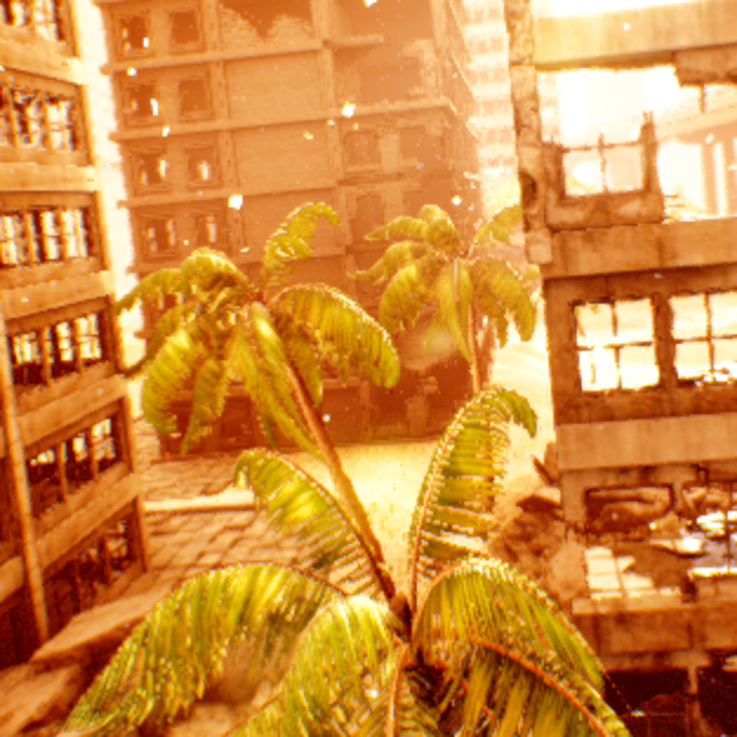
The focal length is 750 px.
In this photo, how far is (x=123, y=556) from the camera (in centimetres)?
2495

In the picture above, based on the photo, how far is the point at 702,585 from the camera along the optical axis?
11.8 m

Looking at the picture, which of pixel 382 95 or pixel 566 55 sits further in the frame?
pixel 382 95

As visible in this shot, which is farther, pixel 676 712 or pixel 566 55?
pixel 676 712

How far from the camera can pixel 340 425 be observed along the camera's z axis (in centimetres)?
3705

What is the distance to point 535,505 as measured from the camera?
22961 mm

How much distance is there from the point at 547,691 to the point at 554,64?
324 inches

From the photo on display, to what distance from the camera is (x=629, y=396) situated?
1139cm

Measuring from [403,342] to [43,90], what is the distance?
25983 millimetres

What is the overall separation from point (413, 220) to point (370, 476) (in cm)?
1135

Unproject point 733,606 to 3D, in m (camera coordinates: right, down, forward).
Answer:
(5.74, 3.63, 11.70)

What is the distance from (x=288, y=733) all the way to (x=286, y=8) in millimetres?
37852

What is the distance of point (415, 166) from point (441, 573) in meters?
28.6

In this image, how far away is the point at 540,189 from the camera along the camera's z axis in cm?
1074

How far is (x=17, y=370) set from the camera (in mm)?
24179

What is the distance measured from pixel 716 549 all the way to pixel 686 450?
10.8 ft

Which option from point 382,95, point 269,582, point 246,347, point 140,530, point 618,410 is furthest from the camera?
point 382,95

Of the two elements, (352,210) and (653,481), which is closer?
(653,481)

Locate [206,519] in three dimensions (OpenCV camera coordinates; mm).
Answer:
(-5530, 5101, 29290)

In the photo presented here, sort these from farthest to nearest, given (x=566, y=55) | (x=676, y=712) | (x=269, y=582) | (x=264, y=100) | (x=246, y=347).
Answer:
(x=264, y=100), (x=246, y=347), (x=676, y=712), (x=566, y=55), (x=269, y=582)

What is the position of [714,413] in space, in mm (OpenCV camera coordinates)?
(5363, 659, 11181)

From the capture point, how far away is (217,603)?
24.2ft

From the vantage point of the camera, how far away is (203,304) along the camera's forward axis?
22.0 m
